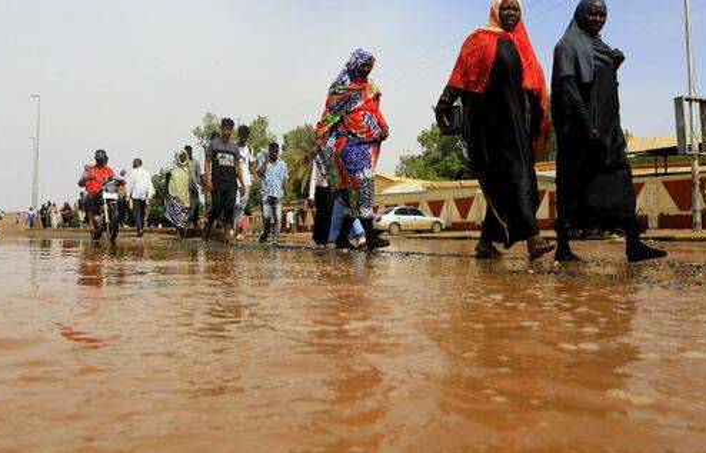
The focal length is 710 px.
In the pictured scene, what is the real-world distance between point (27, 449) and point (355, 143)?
595 centimetres

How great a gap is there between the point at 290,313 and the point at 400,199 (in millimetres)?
29166

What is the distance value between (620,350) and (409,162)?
56.7m

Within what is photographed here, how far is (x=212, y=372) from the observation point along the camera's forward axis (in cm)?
128

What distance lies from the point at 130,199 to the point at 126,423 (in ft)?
44.5

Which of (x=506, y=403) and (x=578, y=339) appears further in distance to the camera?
(x=578, y=339)

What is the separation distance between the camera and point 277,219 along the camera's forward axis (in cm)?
1055

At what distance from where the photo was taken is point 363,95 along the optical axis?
22.1 feet

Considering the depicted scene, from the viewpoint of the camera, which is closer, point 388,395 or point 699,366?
point 388,395

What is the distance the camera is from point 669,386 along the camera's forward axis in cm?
118

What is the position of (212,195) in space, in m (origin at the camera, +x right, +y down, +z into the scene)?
(-2.00, -0.45, 9.98)

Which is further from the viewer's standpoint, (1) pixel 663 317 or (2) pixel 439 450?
(1) pixel 663 317

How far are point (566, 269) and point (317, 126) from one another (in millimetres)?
3660

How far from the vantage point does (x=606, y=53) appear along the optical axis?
4703 millimetres

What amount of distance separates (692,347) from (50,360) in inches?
51.9

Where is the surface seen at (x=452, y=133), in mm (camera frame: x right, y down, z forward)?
(735, -689, 5210)

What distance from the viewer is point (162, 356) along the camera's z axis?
1423mm

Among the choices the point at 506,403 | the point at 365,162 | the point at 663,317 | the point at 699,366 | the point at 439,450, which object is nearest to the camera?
the point at 439,450

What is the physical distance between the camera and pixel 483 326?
5.89ft

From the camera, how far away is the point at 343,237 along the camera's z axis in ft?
23.0

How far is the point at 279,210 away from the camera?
1064 centimetres

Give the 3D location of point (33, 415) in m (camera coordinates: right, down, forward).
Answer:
(-0.46, 0.27, 1.02)

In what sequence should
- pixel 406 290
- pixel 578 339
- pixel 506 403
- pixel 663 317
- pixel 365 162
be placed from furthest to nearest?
pixel 365 162 > pixel 406 290 > pixel 663 317 > pixel 578 339 > pixel 506 403
